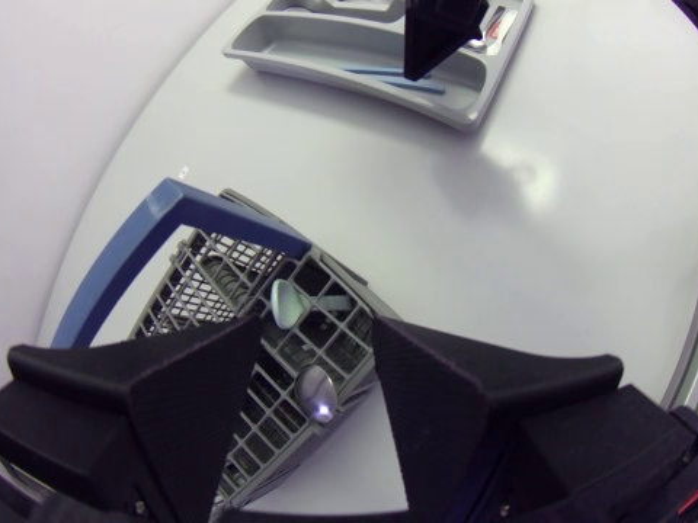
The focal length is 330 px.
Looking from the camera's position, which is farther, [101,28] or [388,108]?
[101,28]

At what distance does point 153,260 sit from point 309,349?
0.332 m

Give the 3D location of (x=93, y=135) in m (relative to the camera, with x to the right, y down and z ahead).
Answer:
(-0.493, -0.237, 0.463)

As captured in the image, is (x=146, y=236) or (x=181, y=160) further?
(x=181, y=160)

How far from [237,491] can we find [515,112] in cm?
38.2

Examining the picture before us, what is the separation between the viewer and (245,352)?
97 mm

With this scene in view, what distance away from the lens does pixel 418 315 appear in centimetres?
26.5

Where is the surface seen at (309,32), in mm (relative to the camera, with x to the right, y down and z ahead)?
(-48, -304, 360)

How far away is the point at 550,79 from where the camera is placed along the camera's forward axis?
0.870 ft

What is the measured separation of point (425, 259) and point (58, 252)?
0.709 metres

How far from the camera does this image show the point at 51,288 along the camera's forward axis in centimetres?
50.6

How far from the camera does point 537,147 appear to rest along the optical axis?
259 mm

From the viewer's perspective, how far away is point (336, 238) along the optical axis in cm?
30.6

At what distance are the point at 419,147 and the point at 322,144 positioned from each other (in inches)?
4.17

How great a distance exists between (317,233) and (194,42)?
570 millimetres

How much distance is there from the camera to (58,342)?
9.0 centimetres

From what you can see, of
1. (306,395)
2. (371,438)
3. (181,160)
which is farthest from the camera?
(181,160)

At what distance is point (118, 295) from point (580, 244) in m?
0.310

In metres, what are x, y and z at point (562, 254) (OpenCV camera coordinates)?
(0.178, -0.002, 0.234)

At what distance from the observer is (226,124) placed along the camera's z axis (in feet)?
1.320

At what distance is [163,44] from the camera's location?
479 millimetres

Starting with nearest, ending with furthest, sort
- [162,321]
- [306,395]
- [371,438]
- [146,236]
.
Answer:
1. [146,236]
2. [306,395]
3. [162,321]
4. [371,438]

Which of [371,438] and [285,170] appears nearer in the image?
[371,438]
